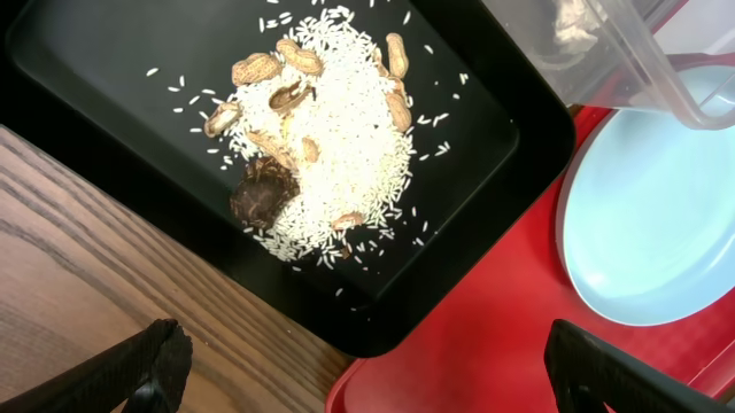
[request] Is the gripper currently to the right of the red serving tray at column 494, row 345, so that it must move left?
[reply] No
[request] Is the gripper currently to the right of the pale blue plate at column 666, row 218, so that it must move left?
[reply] No
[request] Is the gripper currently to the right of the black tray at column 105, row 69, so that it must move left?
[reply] Yes
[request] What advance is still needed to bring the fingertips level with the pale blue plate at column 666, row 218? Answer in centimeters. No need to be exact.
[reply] 18
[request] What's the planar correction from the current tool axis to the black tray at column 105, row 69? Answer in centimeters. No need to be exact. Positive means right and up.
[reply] [-14, 5]
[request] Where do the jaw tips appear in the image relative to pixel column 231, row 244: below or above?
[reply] Below
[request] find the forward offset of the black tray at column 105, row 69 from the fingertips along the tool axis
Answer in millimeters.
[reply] 133
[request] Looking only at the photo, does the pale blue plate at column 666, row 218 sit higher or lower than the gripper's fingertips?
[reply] Higher
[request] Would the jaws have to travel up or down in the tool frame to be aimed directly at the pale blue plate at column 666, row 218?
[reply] down
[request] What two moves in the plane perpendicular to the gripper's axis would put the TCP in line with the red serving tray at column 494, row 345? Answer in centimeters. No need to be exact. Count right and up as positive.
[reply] [10, -15]
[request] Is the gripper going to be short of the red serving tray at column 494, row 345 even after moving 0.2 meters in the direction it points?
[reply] No
